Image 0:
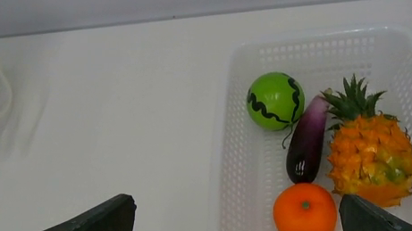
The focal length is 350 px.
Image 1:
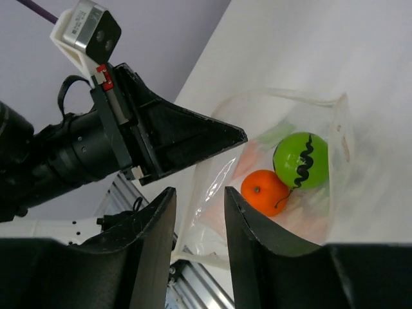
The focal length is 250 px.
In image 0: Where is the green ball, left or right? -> right
